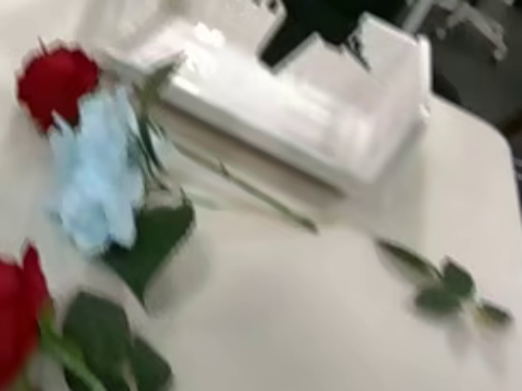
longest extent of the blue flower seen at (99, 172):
0.120 meters
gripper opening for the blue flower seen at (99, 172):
0.065 meters
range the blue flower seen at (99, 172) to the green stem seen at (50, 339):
0.123 meters
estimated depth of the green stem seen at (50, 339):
0.394 meters
